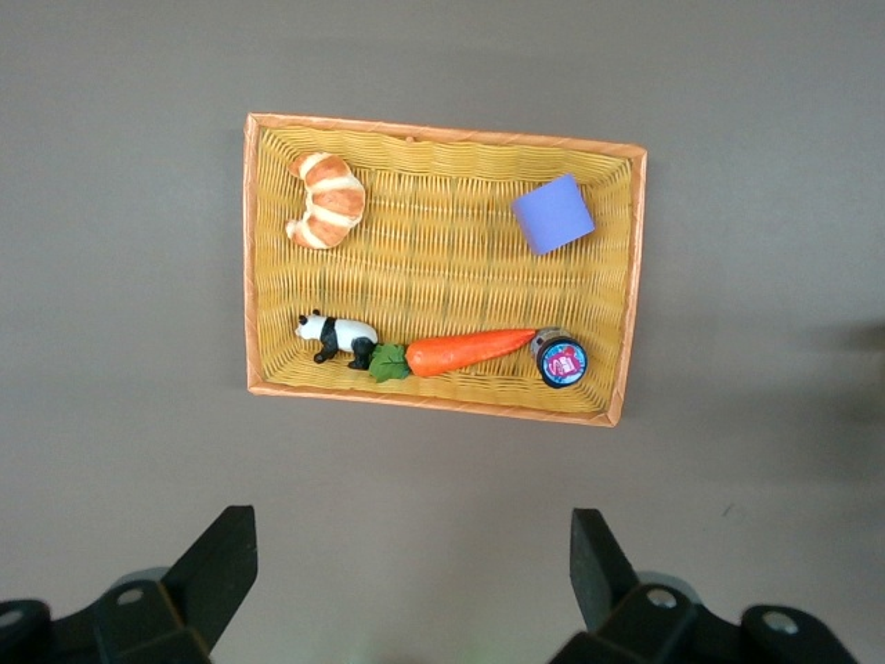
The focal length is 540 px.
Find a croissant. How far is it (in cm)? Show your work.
Position in the image: (336, 194)
Endpoints: (322, 247), (329, 153)
Apparent span = √((329 - 322)² + (247 - 153)²) = 94 px
True span ≈ 9.5 cm
Distance = focal length × true span / apparent span = 540 × 9.5 / 94 = 54.6 cm
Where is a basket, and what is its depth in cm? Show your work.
Position in the image: (437, 262)
Endpoints: (245, 253), (638, 286)
Apparent span = √((638 - 245)² + (286 - 253)²) = 394 px
True span ≈ 39.7 cm
Distance = focal length × true span / apparent span = 540 × 39.7 / 394 = 54.4 cm
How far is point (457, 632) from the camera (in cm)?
66.7
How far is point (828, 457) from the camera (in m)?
0.619
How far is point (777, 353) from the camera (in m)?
0.602
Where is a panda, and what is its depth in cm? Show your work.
Position in the image: (354, 338)
Endpoints: (296, 331), (372, 351)
Apparent span = √((372 - 296)² + (351 - 331)²) = 79 px
True span ≈ 8.7 cm
Distance = focal length × true span / apparent span = 540 × 8.7 / 79 = 59.5 cm
